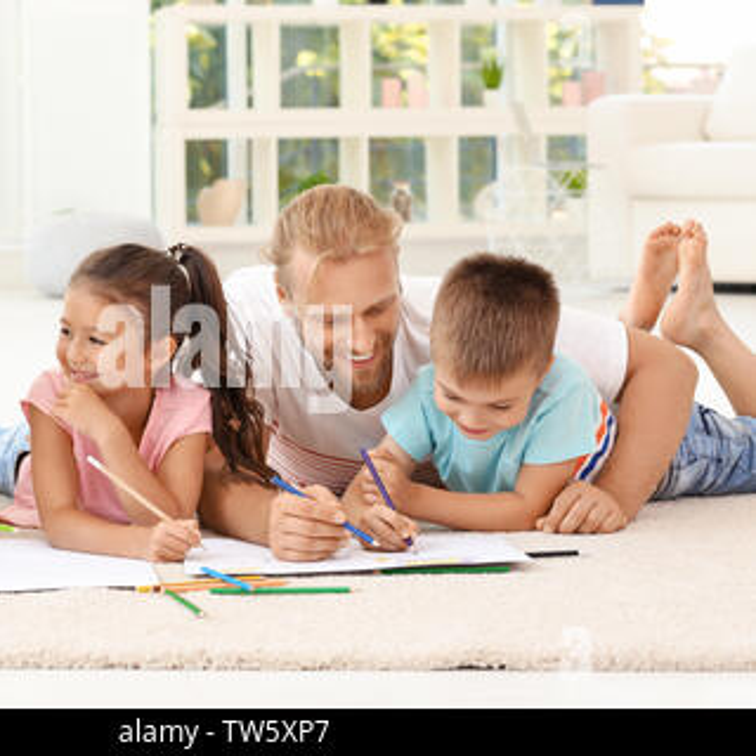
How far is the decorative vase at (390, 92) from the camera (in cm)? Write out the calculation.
Edge pixels: (391, 77), (391, 107)
Actual size parallel to the image plane ~ 11.2 cm
Size in pixels = 107 - 77 = 30 px
Focal length ~ 2950 px
Depth = focal length * actual size / size in pixels = 2950 * 11.2 / 30 = 1101.3 cm
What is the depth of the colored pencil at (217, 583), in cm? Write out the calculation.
Edge pixels: (133, 588), (285, 580)
Actual size parallel to the image plane ~ 18.7 cm
Size in pixels = sqrt((285 - 133)**2 + (588 - 580)**2) = 152 px
Depth = focal length * actual size / size in pixels = 2950 * 18.7 / 152 = 362.9 cm
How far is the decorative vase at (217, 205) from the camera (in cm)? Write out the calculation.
Edge pixels: (195, 202), (245, 202)
Actual size parallel to the image plane ~ 17.8 cm
Size in pixels = 245 - 195 = 50 px
Depth = focal length * actual size / size in pixels = 2950 * 17.8 / 50 = 1050.2 cm
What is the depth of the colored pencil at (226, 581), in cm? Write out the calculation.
Edge pixels: (200, 567), (253, 590)
Actual size parallel to the image plane ~ 7.1 cm
Size in pixels = sqrt((253 - 200)**2 + (590 - 567)**2) = 58 px
Depth = focal length * actual size / size in pixels = 2950 * 7.1 / 58 = 361.1 cm
